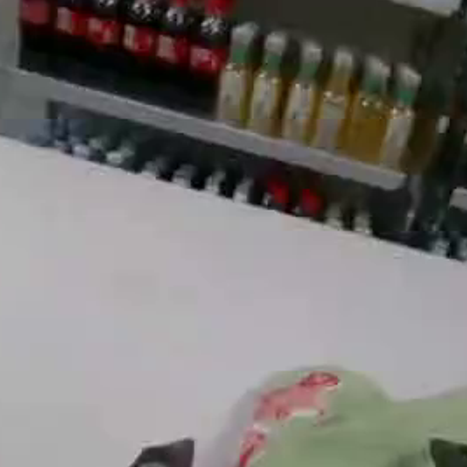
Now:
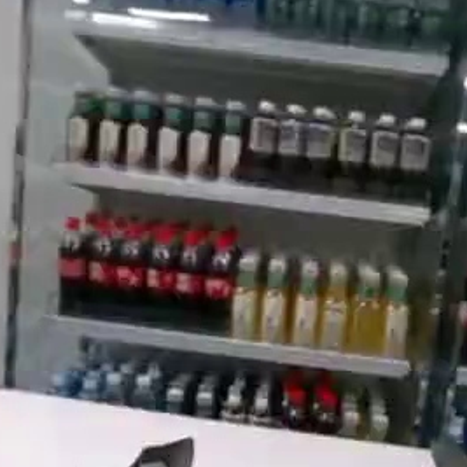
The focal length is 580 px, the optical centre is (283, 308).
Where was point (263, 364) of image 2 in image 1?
[247, 156]
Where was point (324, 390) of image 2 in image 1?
[309, 195]
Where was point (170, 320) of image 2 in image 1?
[148, 92]
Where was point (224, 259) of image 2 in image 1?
[215, 27]
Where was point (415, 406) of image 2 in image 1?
[402, 222]
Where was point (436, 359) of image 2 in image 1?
[434, 175]
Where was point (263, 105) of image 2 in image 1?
out of view
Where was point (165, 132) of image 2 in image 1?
out of view
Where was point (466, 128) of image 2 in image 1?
out of view
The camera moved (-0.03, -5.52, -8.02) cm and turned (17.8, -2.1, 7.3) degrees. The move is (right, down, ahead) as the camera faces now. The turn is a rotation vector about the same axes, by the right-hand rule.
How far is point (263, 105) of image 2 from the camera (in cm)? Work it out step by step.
In image 1: out of view, so can't triangulate
Estimated depth ≈ 135.6 cm
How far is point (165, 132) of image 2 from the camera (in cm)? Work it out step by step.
In image 1: out of view, so can't triangulate
Estimated depth ≈ 135.3 cm
